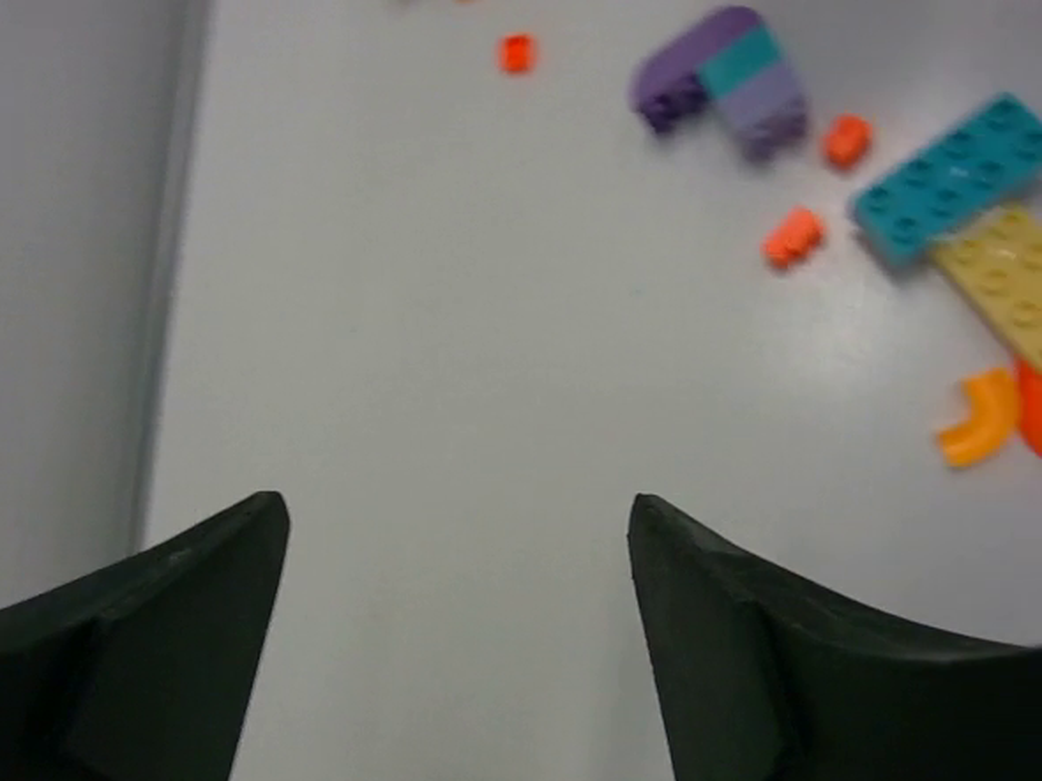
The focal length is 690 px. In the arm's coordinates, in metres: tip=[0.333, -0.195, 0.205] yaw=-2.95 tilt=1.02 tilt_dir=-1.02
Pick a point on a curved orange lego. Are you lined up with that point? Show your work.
Curved orange lego: at (977, 437)
Spot straight below the gripper: (692, 479)
Error right in the picture ≈ 0.113 m
Error up in the picture ≈ 0.018 m
Picture right, in the arm's axes = (cos(yaw), sin(yaw)) = (cos(-2.95), sin(-2.95)) = (-0.982, -0.190)
Picture up, in the arm's axes = (-sin(yaw), cos(yaw)) = (0.190, -0.982)
Move = error right × picture right + error up × picture up = 0.113 × (-0.982, -0.190) + 0.018 × (0.190, -0.982) = (-0.108, -0.039) m
Target = tip + move = (0.333, -0.195) + (-0.108, -0.039) = (0.225, -0.234) m
Length of the move = √((-0.108)² + (-0.039)²) = 0.115 m
Lined up (within 0.02 m)? 0.115 ≥ 0.02, so no
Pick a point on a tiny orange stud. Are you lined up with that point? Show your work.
Tiny orange stud: at (518, 48)
Spot straight below the gripper: (692, 479)
Error right in the picture ≈ -0.087 m
Error up in the picture ≈ 0.236 m
Picture right, in the arm's axes = (cos(yaw), sin(yaw)) = (cos(-2.95), sin(-2.95)) = (-0.982, -0.190)
Picture up, in the arm's axes = (-sin(yaw), cos(yaw)) = (0.190, -0.982)
Move = error right × picture right + error up × picture up = -0.087 × (-0.982, -0.190) + 0.236 × (0.190, -0.982) = (0.130, -0.215) m
Target = tip + move = (0.333, -0.195) + (0.130, -0.215) = (0.463, -0.410) m
Length of the move = √(0.130² + (-0.215)²) = 0.251 m
Lined up (within 0.02 m)? 0.251 ≥ 0.02, so no
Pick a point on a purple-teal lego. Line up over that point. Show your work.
Purple-teal lego: at (765, 110)
Spot straight below the gripper: (692, 479)
Error right in the picture ≈ 0.042 m
Error up in the picture ≈ 0.157 m
Picture right, in the arm's axes = (cos(yaw), sin(yaw)) = (cos(-2.95), sin(-2.95)) = (-0.982, -0.190)
Picture up, in the arm's axes = (-sin(yaw), cos(yaw)) = (0.190, -0.982)
Move = error right × picture right + error up × picture up = 0.042 × (-0.982, -0.190) + 0.157 × (0.190, -0.982) = (-0.011, -0.162) m
Target = tip + move = (0.333, -0.195) + (-0.011, -0.162) = (0.322, -0.357) m
Length of the move = √((-0.011)² + (-0.162)²) = 0.162 m
Already lined up (within 0.02 m)? 0.162 ≥ 0.02, so no
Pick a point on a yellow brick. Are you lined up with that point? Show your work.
Yellow brick: at (993, 260)
Spot straight below the gripper: (692, 479)
Error right in the picture ≈ 0.120 m
Error up in the picture ≈ 0.086 m
Picture right, in the arm's axes = (cos(yaw), sin(yaw)) = (cos(-2.95), sin(-2.95)) = (-0.982, -0.190)
Picture up, in the arm's axes = (-sin(yaw), cos(yaw)) = (0.190, -0.982)
Move = error right × picture right + error up × picture up = 0.120 × (-0.982, -0.190) + 0.086 × (0.190, -0.982) = (-0.102, -0.107) m
Target = tip + move = (0.333, -0.195) + (-0.102, -0.107) = (0.231, -0.302) m
Length of the move = √((-0.102)² + (-0.107)²) = 0.148 m
Lined up (within 0.02 m)? 0.148 ≥ 0.02, so no
